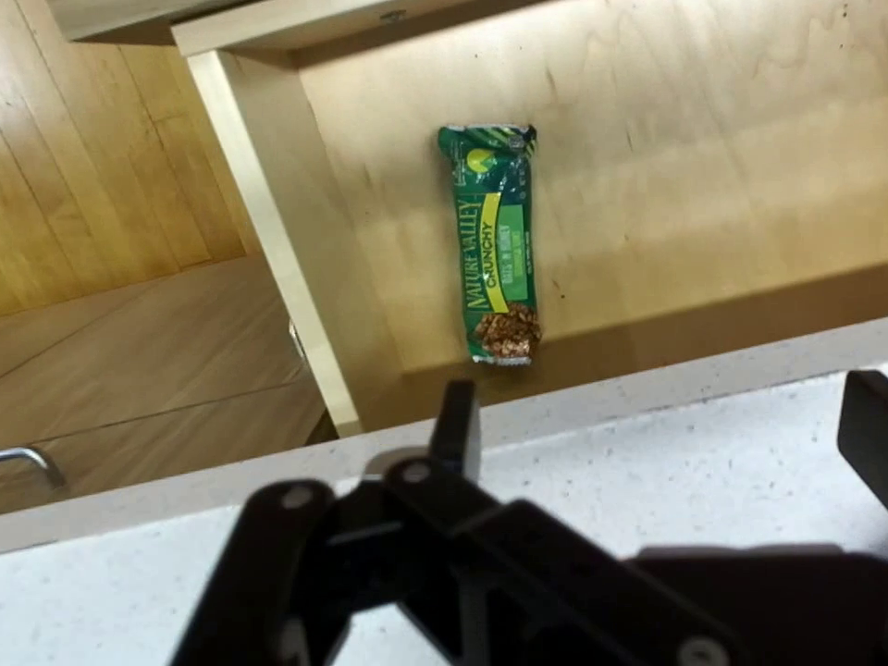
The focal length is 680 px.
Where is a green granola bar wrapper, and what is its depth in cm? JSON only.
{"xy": [501, 249], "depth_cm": 36.1}
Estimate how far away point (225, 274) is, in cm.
90.0
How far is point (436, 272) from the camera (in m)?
0.39
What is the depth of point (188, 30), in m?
0.27
